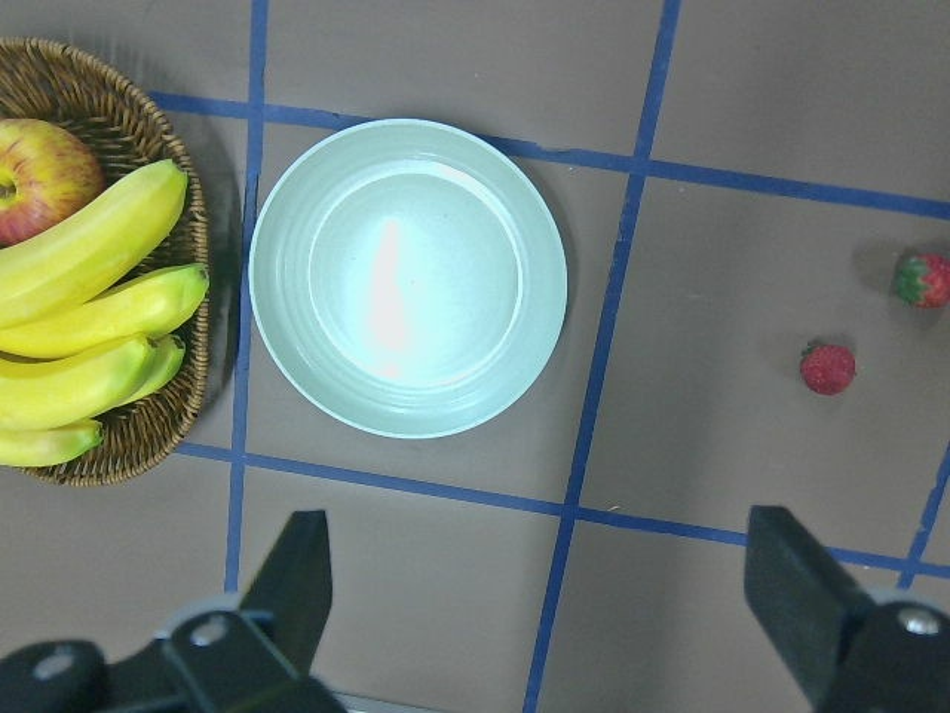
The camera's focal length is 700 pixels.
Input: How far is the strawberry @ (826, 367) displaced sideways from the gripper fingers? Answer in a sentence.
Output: The TCP must translate sideways to align with the strawberry @ (826, 367), by 18.9 cm right.
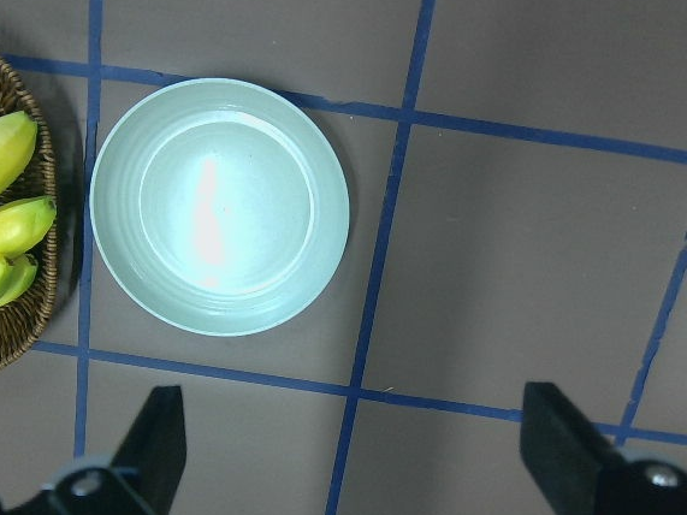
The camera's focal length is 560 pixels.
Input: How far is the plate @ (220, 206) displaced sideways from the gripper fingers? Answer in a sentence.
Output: The TCP must translate sideways to align with the plate @ (220, 206), by 8.9 cm left.
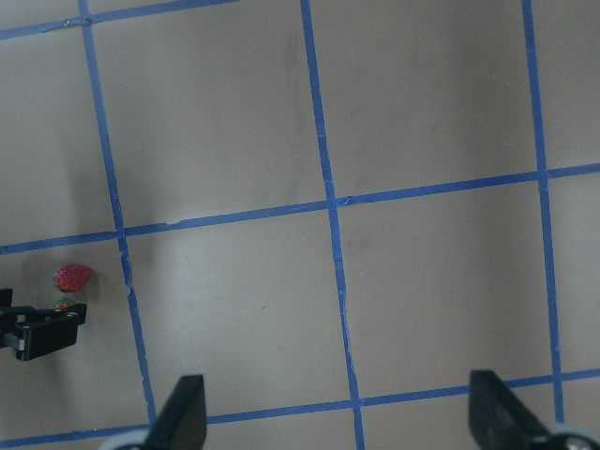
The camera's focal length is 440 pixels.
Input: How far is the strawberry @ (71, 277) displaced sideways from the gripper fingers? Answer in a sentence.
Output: The TCP must translate sideways to align with the strawberry @ (71, 277), by 26.8 cm left.
